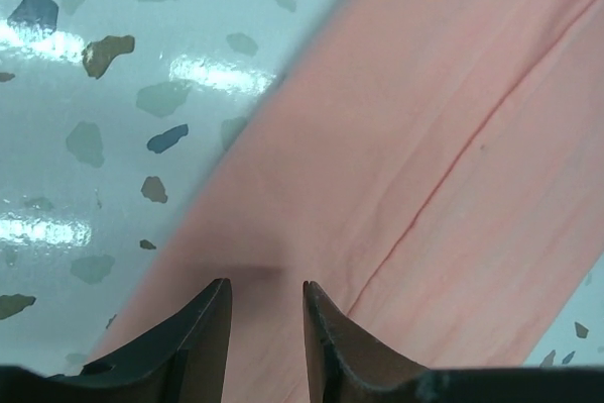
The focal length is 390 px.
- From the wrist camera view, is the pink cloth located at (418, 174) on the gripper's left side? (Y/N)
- N
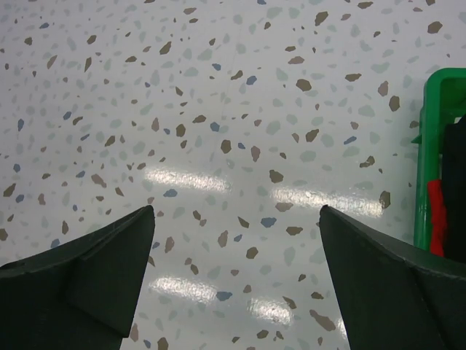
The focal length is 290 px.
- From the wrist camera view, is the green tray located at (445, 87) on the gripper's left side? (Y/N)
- N
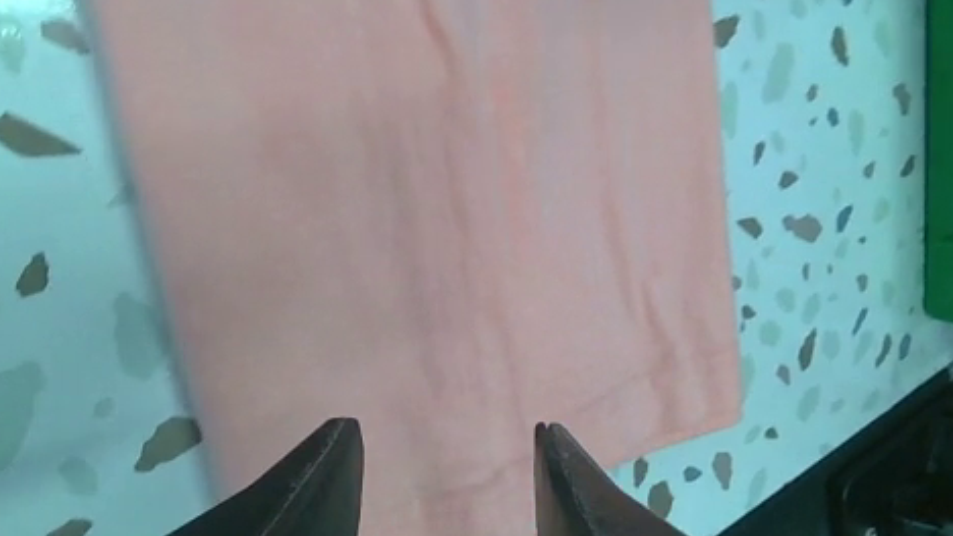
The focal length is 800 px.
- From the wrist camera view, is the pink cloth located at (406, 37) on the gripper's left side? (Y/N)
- Y
